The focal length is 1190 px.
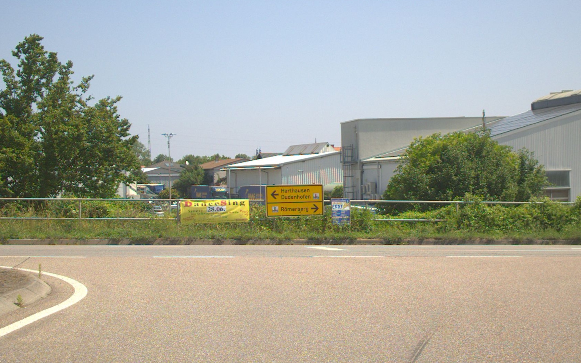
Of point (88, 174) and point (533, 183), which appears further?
point (533, 183)

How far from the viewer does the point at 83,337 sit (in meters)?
10.8

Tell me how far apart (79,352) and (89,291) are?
5.32 m

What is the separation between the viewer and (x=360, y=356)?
31.7 feet

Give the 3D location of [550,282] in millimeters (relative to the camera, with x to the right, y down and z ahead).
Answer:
(3739, 1442, 17074)

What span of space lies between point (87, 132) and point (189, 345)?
28038 mm

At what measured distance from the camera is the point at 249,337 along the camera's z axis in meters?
10.7

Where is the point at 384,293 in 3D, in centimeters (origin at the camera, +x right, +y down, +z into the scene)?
(117, 140, 1485)

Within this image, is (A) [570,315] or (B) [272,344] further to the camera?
(A) [570,315]

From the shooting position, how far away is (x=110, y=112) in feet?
128

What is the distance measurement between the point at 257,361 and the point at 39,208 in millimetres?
29460

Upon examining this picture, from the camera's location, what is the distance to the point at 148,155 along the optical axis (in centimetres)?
4220

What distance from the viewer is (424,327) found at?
11344 millimetres

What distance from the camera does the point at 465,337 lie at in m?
10.7

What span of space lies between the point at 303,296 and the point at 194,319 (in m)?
2.68

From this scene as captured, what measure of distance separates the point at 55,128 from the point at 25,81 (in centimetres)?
207

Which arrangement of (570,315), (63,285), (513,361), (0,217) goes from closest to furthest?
(513,361), (570,315), (63,285), (0,217)

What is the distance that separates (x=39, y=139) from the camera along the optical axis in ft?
125

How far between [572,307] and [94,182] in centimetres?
2837

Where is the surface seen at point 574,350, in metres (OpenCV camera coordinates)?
(2.38, 1.41, 9.94)

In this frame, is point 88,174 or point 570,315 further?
point 88,174

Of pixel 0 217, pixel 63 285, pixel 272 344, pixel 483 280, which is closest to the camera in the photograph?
pixel 272 344

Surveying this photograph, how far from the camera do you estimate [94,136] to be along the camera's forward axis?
3783 centimetres
